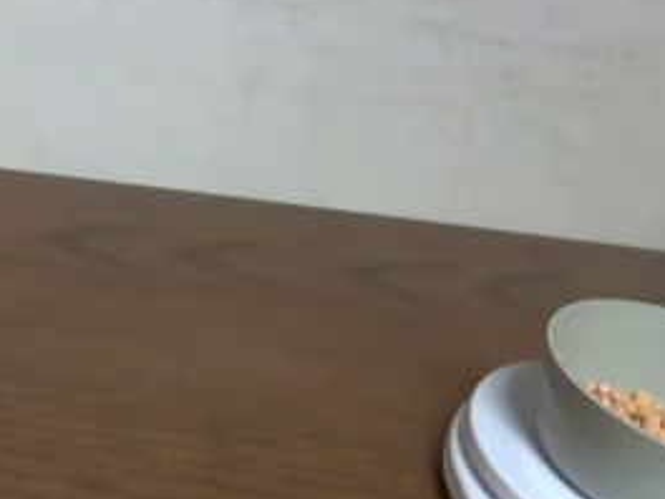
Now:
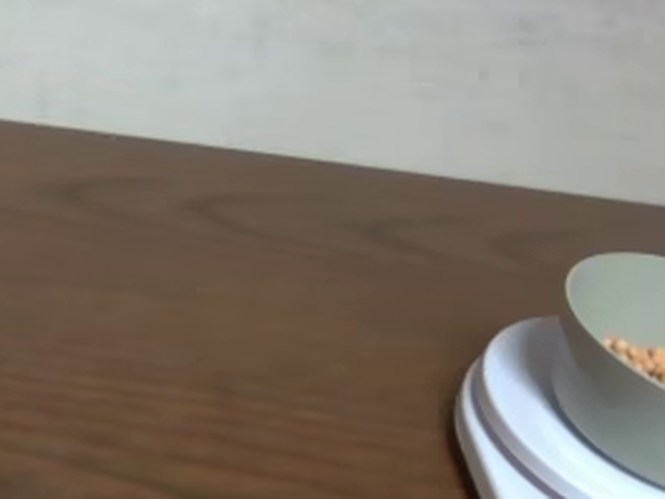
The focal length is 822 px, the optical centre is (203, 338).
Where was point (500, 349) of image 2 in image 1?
[485, 393]
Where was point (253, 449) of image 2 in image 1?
[245, 494]
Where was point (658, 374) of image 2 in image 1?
[640, 417]
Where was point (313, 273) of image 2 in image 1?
[304, 318]
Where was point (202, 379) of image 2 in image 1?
[195, 424]
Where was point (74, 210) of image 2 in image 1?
[70, 257]
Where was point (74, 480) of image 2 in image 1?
out of view
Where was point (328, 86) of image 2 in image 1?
[318, 136]
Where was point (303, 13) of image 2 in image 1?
[293, 66]
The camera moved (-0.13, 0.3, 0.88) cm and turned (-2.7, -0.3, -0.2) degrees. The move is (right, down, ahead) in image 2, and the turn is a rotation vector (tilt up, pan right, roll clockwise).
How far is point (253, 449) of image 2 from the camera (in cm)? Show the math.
In image 1: (245, 494)
Lens distortion: small
With the camera's turn undone = (245, 494) rotated by (2.7, 0.3, 0.2) degrees = (249, 454)
Disparity in y = 454 - 449 = 5 px, too small to triangulate
Depth ~ 34.4 cm
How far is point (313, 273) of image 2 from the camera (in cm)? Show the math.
In image 1: (304, 318)
Lens distortion: small
With the camera's turn undone = (304, 318) rotated by (2.7, 0.3, 0.2) degrees = (309, 280)
Disparity in y = 280 - 273 = 7 px, too small to triangulate
Depth ~ 47.2 cm
